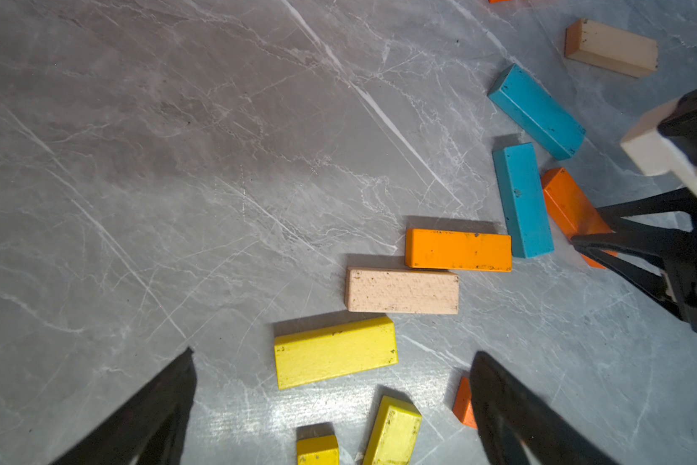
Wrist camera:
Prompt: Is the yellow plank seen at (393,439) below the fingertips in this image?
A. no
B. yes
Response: B. yes

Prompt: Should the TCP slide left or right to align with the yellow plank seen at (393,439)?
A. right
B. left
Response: A. right

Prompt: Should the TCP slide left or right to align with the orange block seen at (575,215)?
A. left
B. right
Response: B. right

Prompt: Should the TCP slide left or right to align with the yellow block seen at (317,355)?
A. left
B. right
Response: A. left

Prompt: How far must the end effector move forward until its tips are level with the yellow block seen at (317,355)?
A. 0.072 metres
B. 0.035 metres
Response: A. 0.072 metres

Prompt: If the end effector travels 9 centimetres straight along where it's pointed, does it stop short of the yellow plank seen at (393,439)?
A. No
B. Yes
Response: A. No

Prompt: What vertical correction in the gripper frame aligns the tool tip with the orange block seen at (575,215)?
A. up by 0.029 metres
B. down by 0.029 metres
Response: B. down by 0.029 metres

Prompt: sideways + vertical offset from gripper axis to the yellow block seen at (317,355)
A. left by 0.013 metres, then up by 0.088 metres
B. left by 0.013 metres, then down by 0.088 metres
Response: B. left by 0.013 metres, then down by 0.088 metres

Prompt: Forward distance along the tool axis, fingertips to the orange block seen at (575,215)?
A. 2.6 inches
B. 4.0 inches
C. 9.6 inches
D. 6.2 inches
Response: D. 6.2 inches

